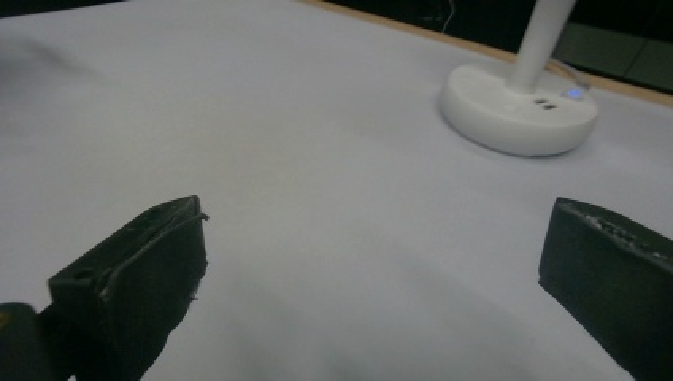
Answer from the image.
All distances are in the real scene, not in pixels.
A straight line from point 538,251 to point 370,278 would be 97 millimeters long.
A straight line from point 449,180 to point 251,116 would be 163 millimeters long.
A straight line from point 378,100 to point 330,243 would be 172 millimeters long.
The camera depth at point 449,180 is 233 millimeters.
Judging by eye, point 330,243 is 188 millimeters from the camera.
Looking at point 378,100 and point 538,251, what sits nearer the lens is point 538,251.
